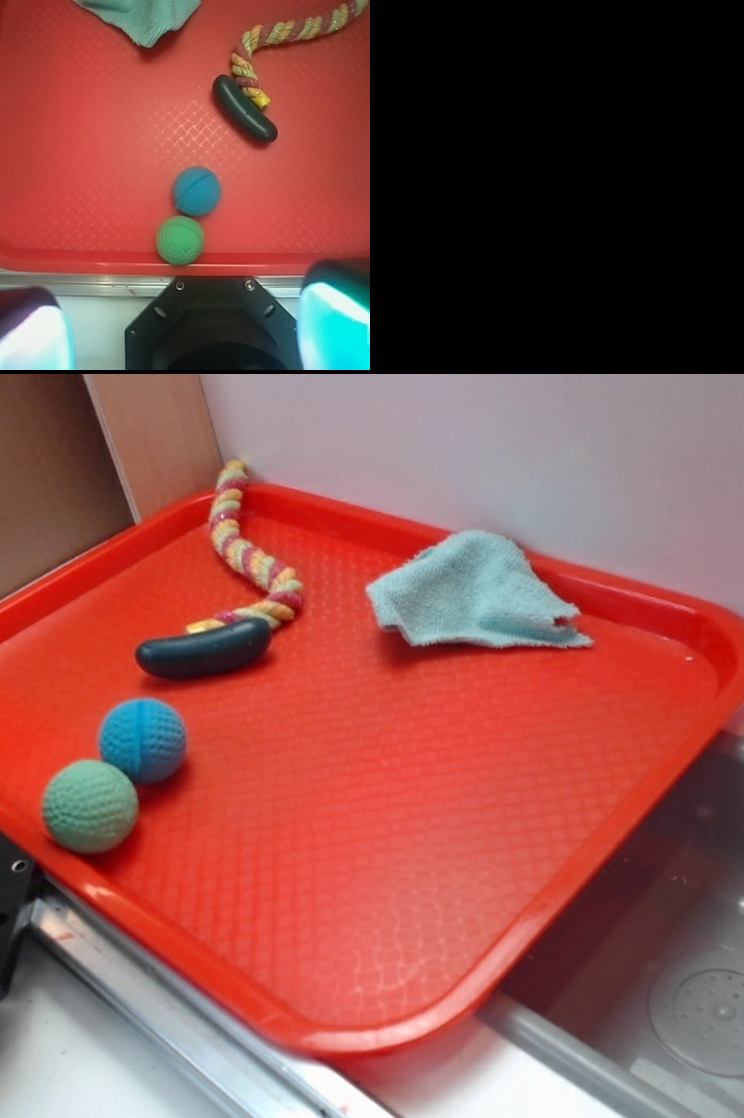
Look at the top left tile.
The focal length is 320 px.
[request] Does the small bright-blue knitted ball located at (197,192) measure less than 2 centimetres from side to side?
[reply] no
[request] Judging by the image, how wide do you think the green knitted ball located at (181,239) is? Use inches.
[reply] around 1.5 inches
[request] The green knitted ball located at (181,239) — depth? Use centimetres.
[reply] around 24.5 centimetres
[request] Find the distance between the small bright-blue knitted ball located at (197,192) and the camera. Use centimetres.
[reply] around 25.0 centimetres
